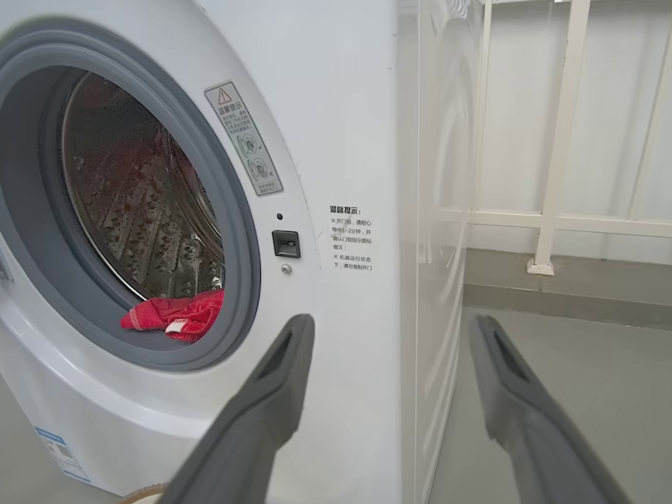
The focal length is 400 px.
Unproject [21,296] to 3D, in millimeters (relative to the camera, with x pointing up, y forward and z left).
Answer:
(-58, 527, 398)

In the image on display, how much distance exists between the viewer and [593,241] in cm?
121.6

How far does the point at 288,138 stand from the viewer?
0.28 meters

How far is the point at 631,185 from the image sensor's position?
44.29 inches

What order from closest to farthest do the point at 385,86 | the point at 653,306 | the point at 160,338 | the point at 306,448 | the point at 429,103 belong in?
the point at 385,86, the point at 429,103, the point at 306,448, the point at 160,338, the point at 653,306

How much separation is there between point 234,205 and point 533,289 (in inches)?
39.02

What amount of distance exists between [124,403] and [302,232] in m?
0.38

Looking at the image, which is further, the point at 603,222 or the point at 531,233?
the point at 531,233

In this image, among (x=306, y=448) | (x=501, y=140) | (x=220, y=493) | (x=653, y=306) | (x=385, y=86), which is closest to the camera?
(x=220, y=493)

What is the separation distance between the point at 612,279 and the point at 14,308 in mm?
1354

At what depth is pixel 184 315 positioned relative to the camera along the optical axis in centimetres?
48.6

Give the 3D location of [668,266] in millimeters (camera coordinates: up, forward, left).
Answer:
(-38, 1139, -1063)

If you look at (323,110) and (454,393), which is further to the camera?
(454,393)

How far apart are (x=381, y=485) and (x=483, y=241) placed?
1.11 m

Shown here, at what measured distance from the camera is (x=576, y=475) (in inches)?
2.20

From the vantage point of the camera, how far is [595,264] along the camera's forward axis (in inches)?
46.77

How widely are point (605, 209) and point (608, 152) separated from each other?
0.17m

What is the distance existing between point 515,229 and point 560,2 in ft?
2.12

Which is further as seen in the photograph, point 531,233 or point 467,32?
point 531,233

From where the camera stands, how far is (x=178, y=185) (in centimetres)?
83.6

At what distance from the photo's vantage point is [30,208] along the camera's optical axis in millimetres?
493

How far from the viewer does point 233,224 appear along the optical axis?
345mm

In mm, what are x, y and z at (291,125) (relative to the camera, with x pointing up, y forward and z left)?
(83, 274, 28)
